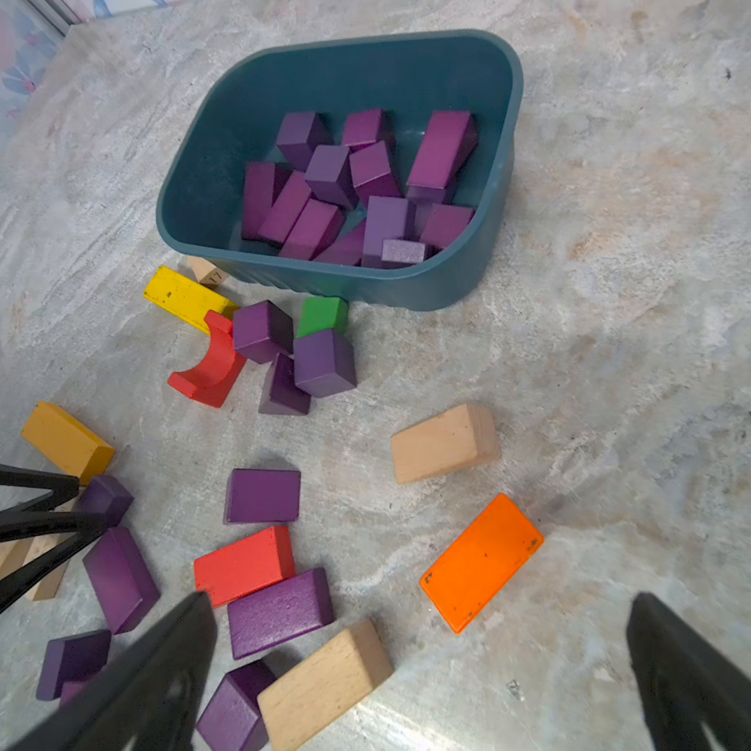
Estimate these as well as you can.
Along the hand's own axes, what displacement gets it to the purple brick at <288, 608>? 3.4 in to the left; 5.6 in down; 4.2 in forward
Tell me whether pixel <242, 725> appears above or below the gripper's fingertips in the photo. below
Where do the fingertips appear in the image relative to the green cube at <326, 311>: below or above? below
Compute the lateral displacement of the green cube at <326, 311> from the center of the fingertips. 3.0 in to the left
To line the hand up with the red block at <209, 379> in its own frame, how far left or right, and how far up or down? 6.6 in to the left; 2.3 in down
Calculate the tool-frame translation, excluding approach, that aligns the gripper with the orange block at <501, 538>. 1.4 in to the right; 3.2 in down
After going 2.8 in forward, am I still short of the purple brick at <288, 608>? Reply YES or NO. YES
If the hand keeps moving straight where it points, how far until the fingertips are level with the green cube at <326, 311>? 9.0 in
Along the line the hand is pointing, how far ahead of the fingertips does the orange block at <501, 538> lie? 3.9 in
